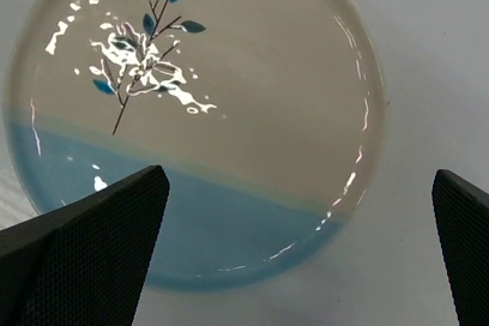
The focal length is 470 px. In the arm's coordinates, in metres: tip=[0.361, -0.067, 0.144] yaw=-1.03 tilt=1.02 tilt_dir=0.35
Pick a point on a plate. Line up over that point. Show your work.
Plate: pixel (193, 49)
Where the gripper would land: (240, 174)
Offset right in the picture ≈ -0.029 m
Offset up in the picture ≈ 0.071 m
Picture right, in the arm's axes = (cos(yaw), sin(yaw)) = (cos(-1.03), sin(-1.03)) = (0.515, -0.857)
Picture up, in the arm's axes = (-sin(yaw), cos(yaw)) = (0.857, 0.515)
Move = offset right * picture right + offset up * picture up = -0.029 * (0.515, -0.857) + 0.071 * (0.857, 0.515) = (0.046, 0.061) m
Goal = tip + move = (0.361, -0.067) + (0.046, 0.061) = (0.407, -0.006) m
Distance to move = sqrt(0.046^2 + 0.061^2) = 0.076 m
Lined up before moving (within 0.02 m)? 0.076 >= 0.02, so no
